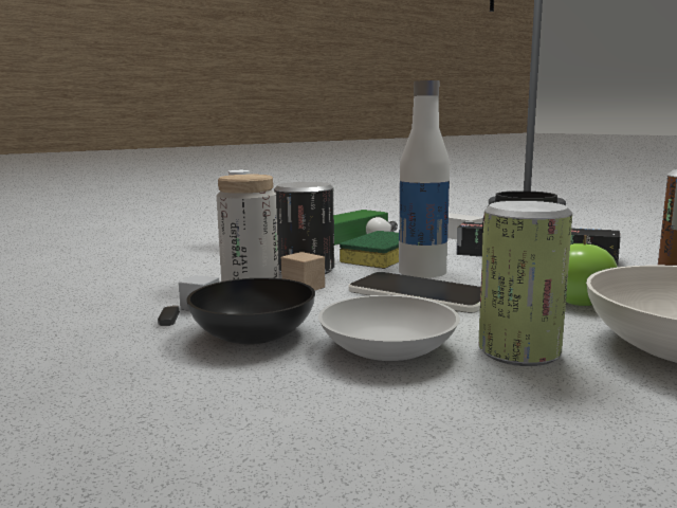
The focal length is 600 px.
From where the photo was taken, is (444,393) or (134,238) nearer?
(444,393)

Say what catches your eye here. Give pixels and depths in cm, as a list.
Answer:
- bowl (388, 325): 54.1 cm
- jar (248, 227): 65.0 cm
- plug (168, 315): 56.9 cm
- can (524, 282): 45.0 cm

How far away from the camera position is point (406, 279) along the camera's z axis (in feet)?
2.251

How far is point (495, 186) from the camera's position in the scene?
5.309 ft

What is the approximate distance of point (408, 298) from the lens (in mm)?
549

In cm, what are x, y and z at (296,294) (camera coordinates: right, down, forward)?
(-4.0, 3.9, 57.1)

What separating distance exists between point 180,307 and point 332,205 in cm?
23.0

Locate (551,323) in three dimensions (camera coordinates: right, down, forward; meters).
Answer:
(0.163, 0.053, 0.459)

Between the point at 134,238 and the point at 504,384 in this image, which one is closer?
the point at 504,384

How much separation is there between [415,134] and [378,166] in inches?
63.30

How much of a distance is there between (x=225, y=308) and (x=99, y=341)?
0.115 meters

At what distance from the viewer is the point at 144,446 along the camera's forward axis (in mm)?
360

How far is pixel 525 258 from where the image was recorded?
1.463ft

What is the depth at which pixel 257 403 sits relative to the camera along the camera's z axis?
412 millimetres

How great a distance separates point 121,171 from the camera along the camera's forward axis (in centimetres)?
221.8

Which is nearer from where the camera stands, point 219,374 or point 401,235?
point 219,374

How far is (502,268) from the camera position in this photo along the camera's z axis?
456 millimetres

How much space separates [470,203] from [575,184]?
0.490 metres
